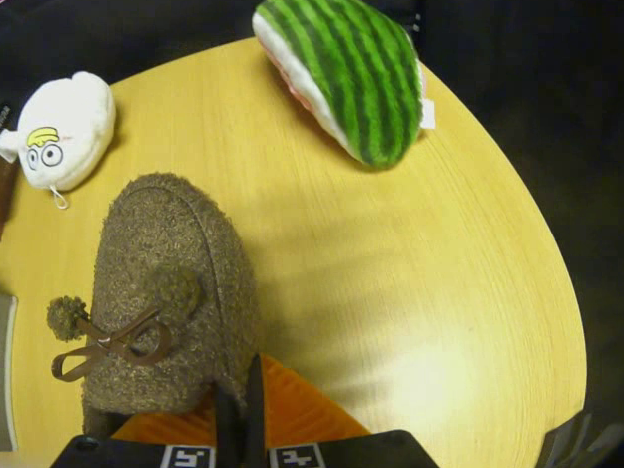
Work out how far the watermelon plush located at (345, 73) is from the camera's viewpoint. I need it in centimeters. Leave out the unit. 25.4
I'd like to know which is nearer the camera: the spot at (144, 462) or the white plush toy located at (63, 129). spot at (144, 462)
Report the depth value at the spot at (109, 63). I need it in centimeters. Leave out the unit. 50.8
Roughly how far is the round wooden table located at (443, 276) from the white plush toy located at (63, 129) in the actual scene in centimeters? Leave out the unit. 46.7
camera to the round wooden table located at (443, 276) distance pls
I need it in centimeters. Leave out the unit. 27.6
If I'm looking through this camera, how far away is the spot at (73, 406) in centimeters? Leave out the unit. 23.7
